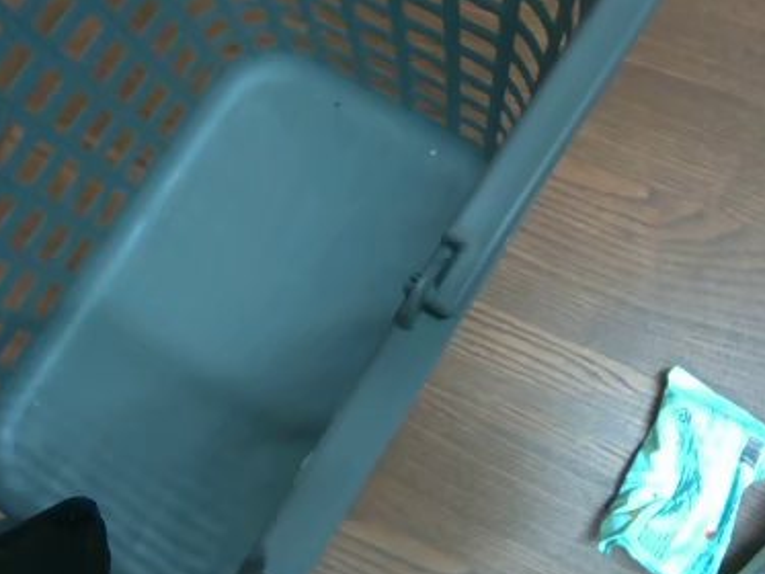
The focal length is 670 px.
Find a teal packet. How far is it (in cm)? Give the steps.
Pixel: (712, 449)
Endpoints: (646, 566), (735, 405)
Apparent size = sqrt((735 - 646)^2 + (566 - 405)^2) = 184 px
Actual size ≈ 11.5 cm
Distance = focal length * actual size / apparent size = 670 * 11.5 / 184 = 41.9 cm
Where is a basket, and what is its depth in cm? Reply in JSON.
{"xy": [175, 148], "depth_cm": 46.8}
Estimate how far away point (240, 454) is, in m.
0.438
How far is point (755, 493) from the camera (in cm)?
42.2
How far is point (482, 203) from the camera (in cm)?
18.0
